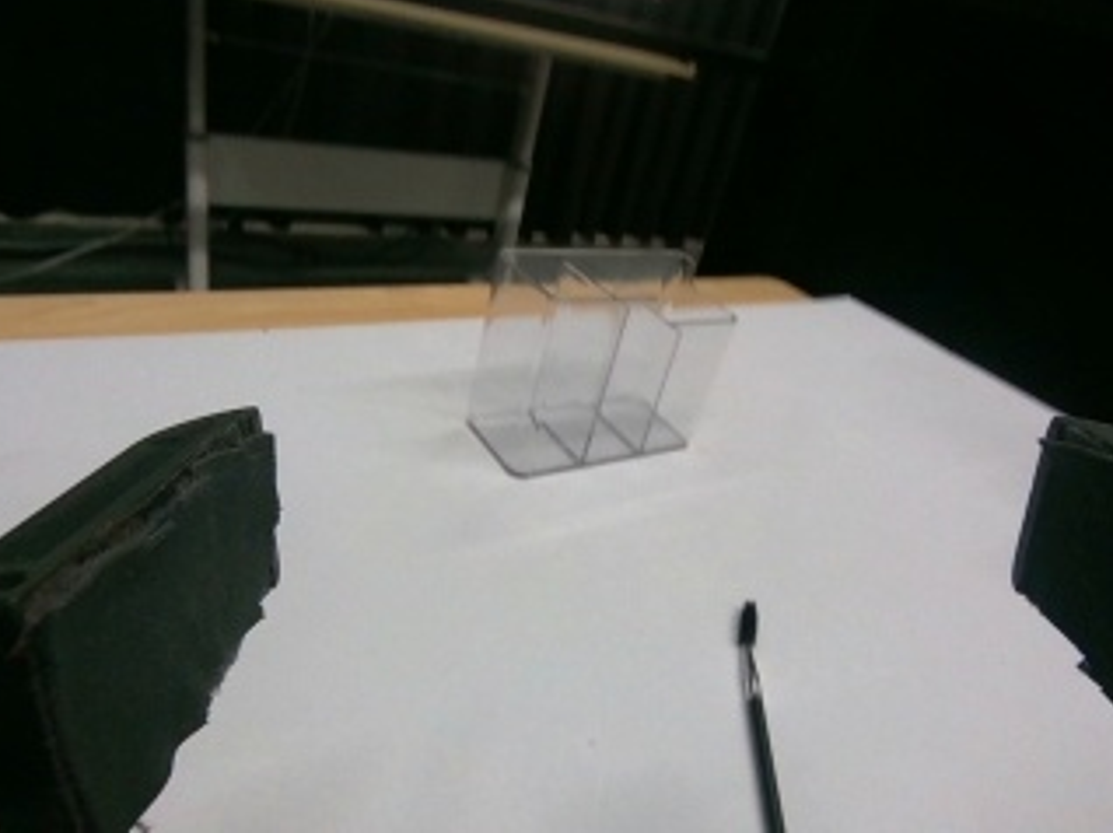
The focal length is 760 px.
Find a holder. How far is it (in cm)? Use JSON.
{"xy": [607, 334], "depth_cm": 37.2}
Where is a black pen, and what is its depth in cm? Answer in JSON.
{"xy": [750, 614], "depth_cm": 33.7}
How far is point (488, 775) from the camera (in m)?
0.25
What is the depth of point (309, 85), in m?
1.86
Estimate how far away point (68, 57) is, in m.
1.72
